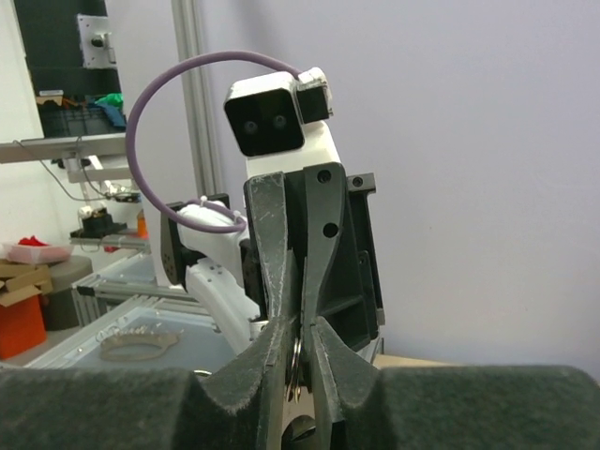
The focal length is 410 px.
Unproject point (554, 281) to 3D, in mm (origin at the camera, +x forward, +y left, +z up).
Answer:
(592, -376, -84)

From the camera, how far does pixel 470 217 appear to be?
614mm

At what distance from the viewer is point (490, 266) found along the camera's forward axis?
0.620m

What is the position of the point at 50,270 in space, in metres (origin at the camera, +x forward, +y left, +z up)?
(2.388, 1.475, -0.269)

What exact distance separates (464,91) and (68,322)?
255.1cm

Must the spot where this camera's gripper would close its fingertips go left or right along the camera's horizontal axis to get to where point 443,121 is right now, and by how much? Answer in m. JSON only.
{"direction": "right", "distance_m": 0.211}

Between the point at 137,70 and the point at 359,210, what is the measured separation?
2.606 ft

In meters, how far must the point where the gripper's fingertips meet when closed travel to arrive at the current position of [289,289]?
0.039

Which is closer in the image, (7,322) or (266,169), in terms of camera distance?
(266,169)

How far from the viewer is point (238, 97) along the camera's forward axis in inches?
9.09

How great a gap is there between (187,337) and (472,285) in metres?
0.528

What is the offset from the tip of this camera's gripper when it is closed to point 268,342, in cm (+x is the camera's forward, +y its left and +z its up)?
(-4.4, 0.7, -0.2)

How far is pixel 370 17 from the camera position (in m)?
0.598

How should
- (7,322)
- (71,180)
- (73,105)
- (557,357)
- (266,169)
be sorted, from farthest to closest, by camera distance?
(73,105)
(7,322)
(71,180)
(557,357)
(266,169)

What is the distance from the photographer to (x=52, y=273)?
2.373m

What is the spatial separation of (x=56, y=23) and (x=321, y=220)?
1.138 metres

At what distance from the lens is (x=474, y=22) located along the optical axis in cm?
54.9

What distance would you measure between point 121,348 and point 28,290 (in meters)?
1.838

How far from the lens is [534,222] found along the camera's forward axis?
58.3cm

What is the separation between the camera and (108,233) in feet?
5.273

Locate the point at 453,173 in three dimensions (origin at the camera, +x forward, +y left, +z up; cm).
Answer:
(60.7, -22.9, 7.6)

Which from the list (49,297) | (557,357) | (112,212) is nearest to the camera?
(557,357)

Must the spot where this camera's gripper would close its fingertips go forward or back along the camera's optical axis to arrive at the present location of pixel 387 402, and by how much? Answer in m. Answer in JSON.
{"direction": "back", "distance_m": 0.110}

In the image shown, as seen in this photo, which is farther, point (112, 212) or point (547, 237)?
point (112, 212)

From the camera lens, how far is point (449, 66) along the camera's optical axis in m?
0.574

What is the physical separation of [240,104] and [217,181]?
1.719ft

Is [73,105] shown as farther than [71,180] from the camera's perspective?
Yes
